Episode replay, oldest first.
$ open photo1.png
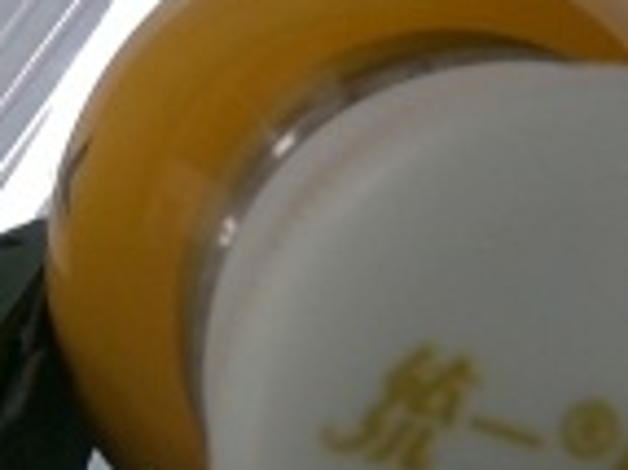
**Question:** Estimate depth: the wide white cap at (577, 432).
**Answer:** 0.051 m

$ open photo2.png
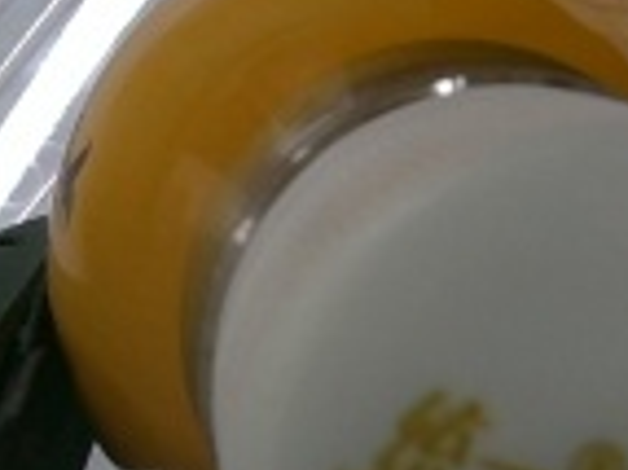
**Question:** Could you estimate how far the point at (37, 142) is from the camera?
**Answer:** 0.202 m

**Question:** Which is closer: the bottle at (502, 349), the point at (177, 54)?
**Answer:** the bottle at (502, 349)

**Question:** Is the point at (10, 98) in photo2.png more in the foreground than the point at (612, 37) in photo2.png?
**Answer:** no

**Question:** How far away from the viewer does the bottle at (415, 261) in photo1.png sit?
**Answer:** 0.050 m

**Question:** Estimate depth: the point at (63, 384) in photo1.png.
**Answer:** 0.087 m

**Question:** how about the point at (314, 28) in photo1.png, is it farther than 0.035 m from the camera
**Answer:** yes

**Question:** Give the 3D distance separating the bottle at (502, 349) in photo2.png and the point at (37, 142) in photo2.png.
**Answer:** 0.169 m

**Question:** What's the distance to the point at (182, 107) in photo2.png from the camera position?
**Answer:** 0.076 m

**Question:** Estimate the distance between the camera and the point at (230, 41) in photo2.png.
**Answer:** 0.076 m

